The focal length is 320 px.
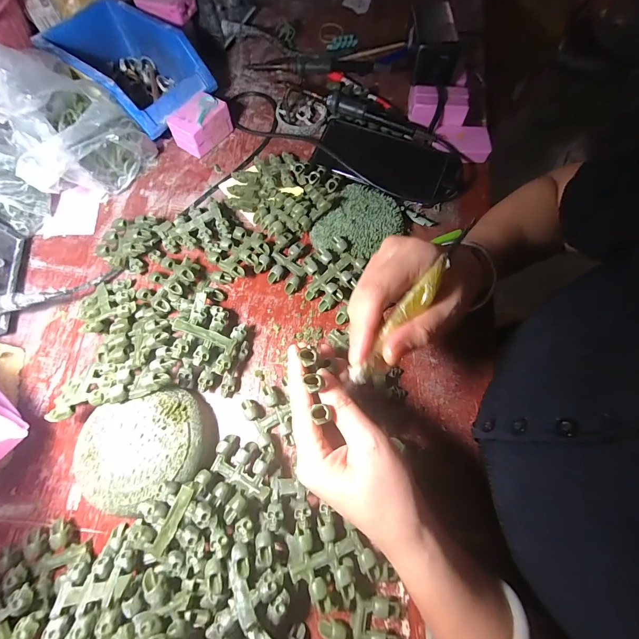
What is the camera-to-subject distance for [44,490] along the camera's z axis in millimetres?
286

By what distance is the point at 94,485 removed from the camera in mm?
255

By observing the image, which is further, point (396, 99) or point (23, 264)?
point (396, 99)

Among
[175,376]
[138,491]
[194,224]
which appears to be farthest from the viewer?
[194,224]

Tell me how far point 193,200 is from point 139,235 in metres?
0.089

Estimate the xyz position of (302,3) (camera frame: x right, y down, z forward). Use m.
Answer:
(-0.028, -0.549, 0.554)

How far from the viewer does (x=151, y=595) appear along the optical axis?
0.224m

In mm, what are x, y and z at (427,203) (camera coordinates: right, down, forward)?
(133, -141, 390)

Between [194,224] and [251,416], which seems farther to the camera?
[194,224]

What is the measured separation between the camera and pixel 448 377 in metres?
0.318

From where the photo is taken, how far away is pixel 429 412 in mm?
305

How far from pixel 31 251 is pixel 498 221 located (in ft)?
1.693

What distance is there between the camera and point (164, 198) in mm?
400

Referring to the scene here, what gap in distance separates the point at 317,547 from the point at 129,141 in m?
0.460

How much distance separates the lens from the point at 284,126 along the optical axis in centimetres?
43.6

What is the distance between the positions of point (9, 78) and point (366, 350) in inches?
15.27

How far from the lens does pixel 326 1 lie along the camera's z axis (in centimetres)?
56.2

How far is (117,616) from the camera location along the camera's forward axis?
0.222 meters

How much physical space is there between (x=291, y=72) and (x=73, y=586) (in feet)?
2.034

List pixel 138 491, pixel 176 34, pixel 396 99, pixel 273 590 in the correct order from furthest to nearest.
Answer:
pixel 396 99 → pixel 176 34 → pixel 138 491 → pixel 273 590

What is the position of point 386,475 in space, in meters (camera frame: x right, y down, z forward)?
(0.042, 0.097, 0.200)

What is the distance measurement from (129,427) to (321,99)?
43.0 centimetres

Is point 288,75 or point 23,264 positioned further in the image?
point 288,75
